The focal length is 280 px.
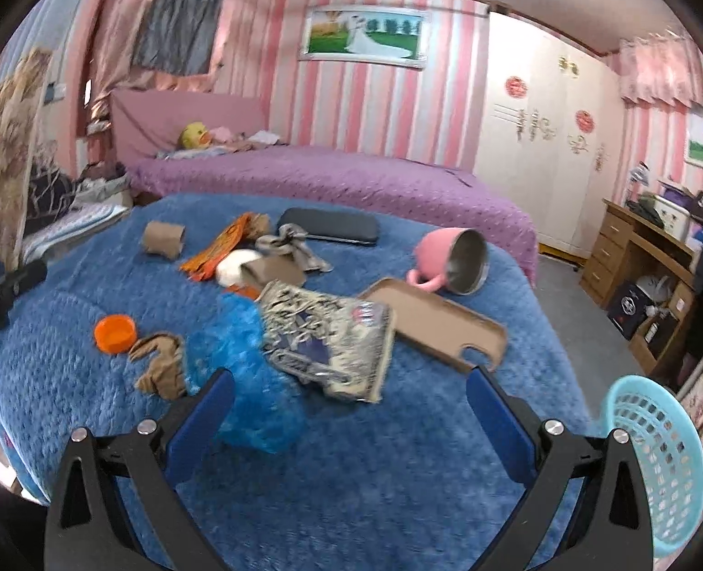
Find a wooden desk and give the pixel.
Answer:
(641, 241)

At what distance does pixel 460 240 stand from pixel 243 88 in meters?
3.13

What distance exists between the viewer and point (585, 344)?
42.58 inches

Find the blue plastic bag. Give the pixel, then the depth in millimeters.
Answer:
[248,374], 134 millimeters

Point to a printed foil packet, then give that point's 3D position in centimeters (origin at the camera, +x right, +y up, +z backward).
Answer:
(326, 346), at (-1.8, -4.4, -19.9)

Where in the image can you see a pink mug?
(448, 259)

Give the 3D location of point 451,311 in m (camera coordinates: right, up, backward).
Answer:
(0.104, -0.028, -0.280)

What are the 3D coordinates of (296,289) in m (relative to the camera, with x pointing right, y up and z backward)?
(-0.049, -0.003, -0.247)

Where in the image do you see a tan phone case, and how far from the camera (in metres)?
(439, 323), 0.265 metres

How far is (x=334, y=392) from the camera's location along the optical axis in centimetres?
17.5

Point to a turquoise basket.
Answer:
(658, 464)

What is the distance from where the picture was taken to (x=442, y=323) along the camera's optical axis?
0.872ft

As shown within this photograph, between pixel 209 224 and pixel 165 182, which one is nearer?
pixel 209 224

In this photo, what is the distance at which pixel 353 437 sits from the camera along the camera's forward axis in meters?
0.16

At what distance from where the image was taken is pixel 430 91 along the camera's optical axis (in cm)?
231.2

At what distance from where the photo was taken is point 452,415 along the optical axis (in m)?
0.18

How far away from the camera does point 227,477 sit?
0.12 m

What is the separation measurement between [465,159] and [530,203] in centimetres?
78.3

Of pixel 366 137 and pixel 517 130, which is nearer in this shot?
pixel 517 130

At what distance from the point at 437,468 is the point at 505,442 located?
0.312 feet

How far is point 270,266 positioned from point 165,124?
201.1cm

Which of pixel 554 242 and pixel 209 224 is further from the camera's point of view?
pixel 554 242

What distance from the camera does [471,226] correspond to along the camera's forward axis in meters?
0.99
